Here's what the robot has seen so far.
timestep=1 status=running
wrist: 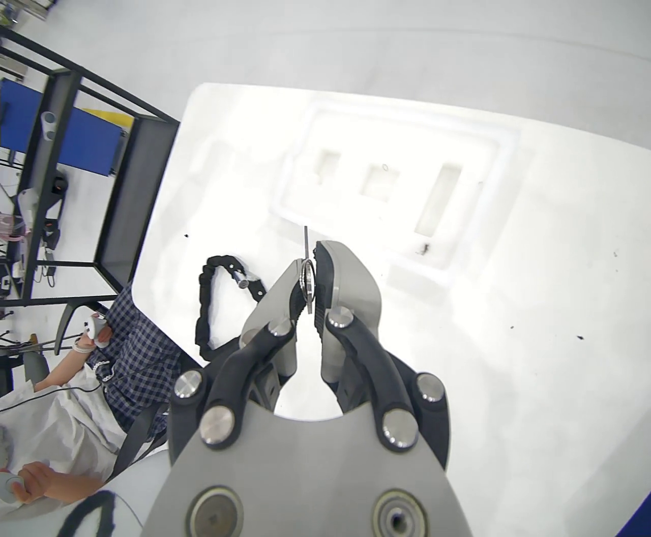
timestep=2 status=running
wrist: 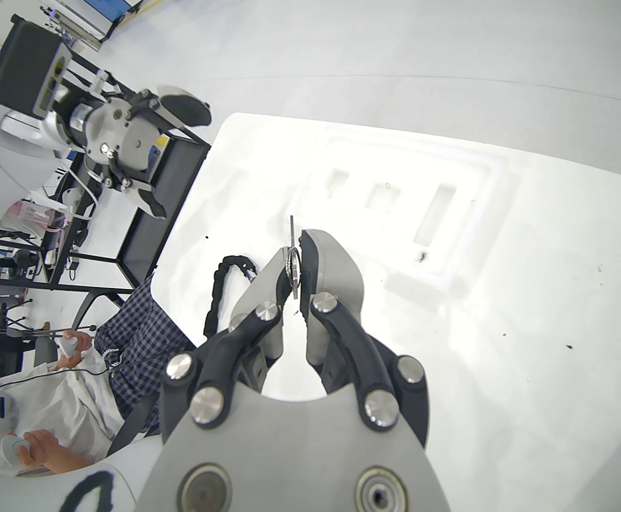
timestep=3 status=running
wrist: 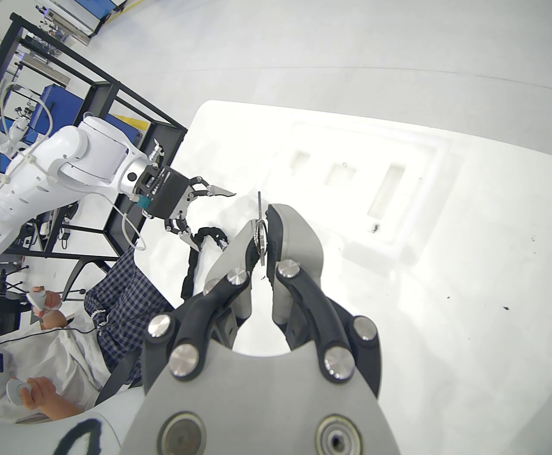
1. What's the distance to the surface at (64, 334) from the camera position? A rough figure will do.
69 cm
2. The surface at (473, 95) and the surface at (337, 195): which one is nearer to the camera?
The surface at (337, 195)
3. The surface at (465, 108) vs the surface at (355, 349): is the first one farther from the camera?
Yes
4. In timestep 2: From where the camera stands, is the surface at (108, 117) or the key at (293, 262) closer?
The key at (293, 262)
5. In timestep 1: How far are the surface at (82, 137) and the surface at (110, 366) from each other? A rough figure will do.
168 cm
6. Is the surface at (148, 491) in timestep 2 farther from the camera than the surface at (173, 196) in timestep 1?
No
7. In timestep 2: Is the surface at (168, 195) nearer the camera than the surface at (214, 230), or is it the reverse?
The surface at (214, 230)
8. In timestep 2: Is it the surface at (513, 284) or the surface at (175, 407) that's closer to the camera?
The surface at (175, 407)
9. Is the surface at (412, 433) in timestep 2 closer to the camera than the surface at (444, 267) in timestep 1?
Yes
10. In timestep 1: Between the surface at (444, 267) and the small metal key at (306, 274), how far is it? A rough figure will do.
26 cm
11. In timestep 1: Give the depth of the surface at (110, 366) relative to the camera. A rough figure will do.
73 cm
